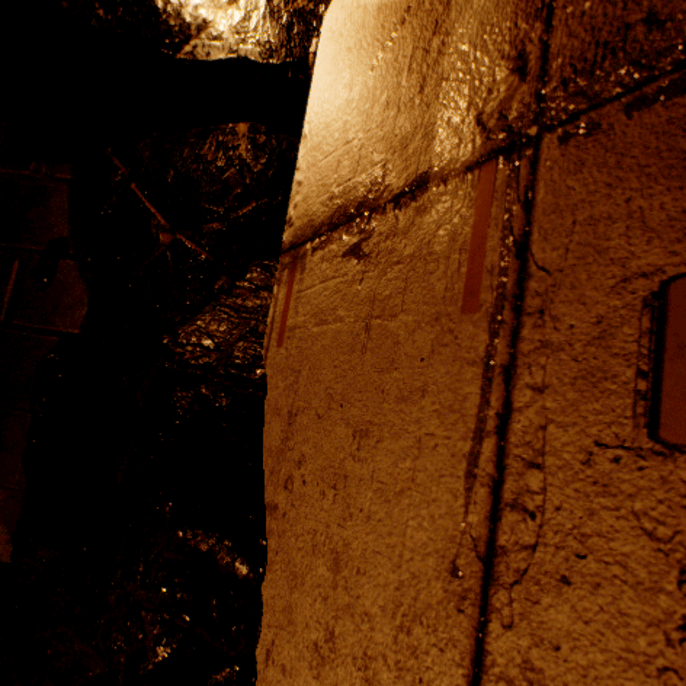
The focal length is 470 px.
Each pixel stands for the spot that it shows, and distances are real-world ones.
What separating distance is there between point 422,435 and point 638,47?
62cm

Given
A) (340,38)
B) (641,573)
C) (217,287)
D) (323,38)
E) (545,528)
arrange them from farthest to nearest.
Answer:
(217,287), (323,38), (340,38), (545,528), (641,573)

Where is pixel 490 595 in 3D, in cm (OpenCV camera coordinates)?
(20, 34, 63)

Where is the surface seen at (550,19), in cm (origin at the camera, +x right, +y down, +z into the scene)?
(33, -52, 82)

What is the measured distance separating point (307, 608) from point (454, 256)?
2.47ft

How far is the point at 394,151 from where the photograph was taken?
3.57 feet

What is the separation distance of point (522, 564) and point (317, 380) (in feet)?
2.01

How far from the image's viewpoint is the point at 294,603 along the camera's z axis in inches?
38.1

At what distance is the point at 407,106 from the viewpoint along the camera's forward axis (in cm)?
109

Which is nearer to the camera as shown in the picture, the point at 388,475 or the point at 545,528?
the point at 545,528

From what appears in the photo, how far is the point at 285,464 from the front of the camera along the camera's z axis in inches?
44.6

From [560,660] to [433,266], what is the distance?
621 mm

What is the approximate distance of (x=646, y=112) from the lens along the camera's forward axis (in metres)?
0.65

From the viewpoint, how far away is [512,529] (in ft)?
2.09

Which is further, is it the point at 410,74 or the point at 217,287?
the point at 217,287

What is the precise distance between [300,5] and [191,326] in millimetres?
1135

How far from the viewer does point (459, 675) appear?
64cm

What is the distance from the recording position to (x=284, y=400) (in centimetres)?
122

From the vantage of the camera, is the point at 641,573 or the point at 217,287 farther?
the point at 217,287

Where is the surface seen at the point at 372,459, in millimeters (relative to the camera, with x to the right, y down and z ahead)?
(55, 226, 887)

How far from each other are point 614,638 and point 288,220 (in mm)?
1270

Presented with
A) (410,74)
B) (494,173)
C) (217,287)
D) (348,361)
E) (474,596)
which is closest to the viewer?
(474,596)

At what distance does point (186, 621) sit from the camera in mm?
1011
